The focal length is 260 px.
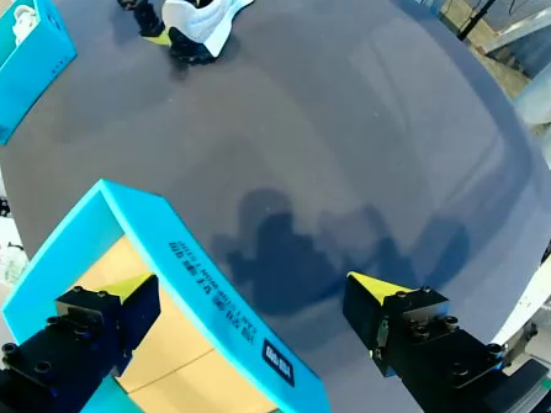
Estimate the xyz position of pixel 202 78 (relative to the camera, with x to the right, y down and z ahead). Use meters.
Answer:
(-0.112, -0.199, 0.360)

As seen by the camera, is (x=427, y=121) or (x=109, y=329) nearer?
(x=109, y=329)

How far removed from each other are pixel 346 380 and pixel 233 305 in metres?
0.223

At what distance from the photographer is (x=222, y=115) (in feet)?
1.164

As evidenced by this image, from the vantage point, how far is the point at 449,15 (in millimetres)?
799

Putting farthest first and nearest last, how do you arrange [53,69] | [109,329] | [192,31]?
[53,69] → [192,31] → [109,329]

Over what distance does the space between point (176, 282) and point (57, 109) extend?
1.511ft

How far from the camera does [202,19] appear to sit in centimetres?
28.9

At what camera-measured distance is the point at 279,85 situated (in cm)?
35.8

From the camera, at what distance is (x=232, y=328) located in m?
0.236

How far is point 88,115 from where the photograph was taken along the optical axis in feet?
1.176

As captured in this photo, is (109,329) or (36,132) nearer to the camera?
(109,329)

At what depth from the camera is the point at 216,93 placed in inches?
14.09

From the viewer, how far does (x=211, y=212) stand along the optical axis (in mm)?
344

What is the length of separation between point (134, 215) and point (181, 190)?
125 mm

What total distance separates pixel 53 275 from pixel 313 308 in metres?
0.361

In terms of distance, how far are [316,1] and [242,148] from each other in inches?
12.81

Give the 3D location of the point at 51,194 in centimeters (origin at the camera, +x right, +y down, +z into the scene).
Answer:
(-40.9, -1.0, 34.7)

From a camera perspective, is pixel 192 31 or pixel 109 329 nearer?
pixel 109 329

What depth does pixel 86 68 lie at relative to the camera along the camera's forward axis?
0.367m

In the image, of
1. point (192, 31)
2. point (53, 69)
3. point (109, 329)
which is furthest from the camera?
point (53, 69)

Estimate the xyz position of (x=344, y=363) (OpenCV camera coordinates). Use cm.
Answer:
(10.5, 23.3, 32.6)

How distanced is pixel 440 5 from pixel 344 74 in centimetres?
77.2
